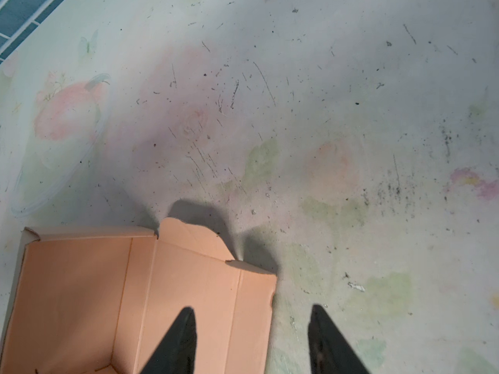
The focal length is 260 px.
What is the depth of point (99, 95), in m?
0.371
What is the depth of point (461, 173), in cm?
18.1
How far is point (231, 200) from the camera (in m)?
0.257
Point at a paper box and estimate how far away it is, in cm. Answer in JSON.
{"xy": [104, 287], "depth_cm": 26.8}
